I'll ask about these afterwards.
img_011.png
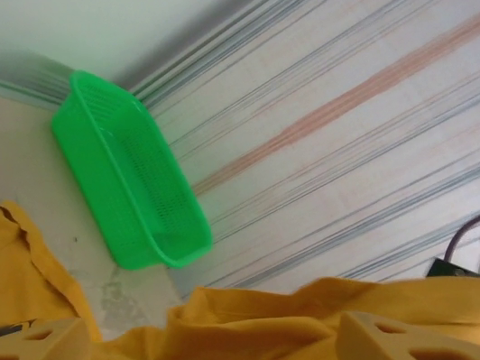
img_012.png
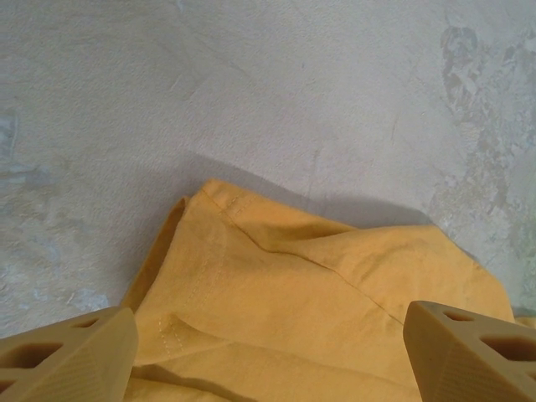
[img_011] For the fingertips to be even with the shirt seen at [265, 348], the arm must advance 0.043 m.
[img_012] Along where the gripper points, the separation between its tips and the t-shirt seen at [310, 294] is 0.061 m.
